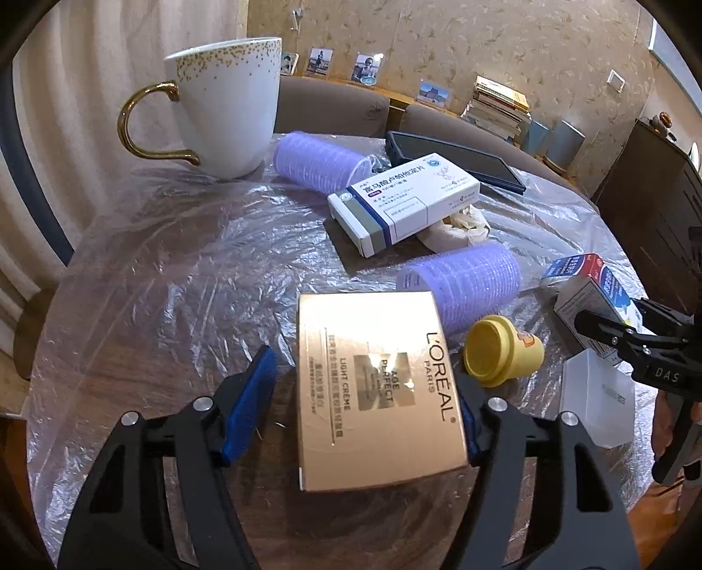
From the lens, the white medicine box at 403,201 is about 16.0 centimeters away.
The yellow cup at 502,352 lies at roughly 10.8 centimeters from the camera.
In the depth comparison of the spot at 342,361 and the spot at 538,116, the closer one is the spot at 342,361.
